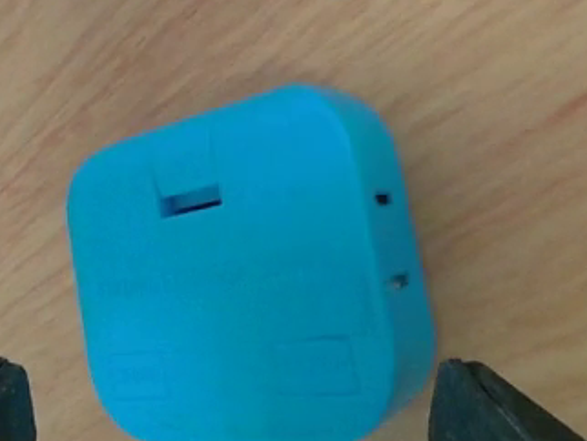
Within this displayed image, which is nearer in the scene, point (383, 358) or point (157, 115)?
point (383, 358)

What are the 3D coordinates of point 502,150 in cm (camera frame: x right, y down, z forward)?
(3.1, -1.1, 11.0)

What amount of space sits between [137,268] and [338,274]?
1.59 inches

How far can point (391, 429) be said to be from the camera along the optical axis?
0.12 metres

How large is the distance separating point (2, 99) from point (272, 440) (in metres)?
0.11

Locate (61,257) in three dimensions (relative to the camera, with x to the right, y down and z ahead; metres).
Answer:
(-0.055, 0.009, 0.165)

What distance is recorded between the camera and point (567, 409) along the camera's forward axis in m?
0.11

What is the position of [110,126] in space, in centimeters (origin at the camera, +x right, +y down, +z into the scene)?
(-4.0, -2.1, 15.3)

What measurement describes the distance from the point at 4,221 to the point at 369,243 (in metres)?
0.11

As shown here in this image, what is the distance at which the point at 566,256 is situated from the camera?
0.11 m

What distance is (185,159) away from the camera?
0.399 ft

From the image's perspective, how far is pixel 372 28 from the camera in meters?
0.12

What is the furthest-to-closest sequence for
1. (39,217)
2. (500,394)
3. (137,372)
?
(39,217) > (137,372) > (500,394)

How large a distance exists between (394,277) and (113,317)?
0.06 m

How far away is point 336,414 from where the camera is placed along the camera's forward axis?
0.362 feet

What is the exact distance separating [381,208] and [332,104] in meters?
0.02

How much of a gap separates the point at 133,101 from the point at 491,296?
81 mm

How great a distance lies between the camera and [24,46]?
0.17 meters

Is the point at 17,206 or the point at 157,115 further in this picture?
the point at 17,206

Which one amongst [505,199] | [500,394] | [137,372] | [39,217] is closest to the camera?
[500,394]

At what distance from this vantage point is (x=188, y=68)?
5.50 inches

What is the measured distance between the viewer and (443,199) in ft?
0.38

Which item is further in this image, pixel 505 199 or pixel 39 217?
pixel 39 217
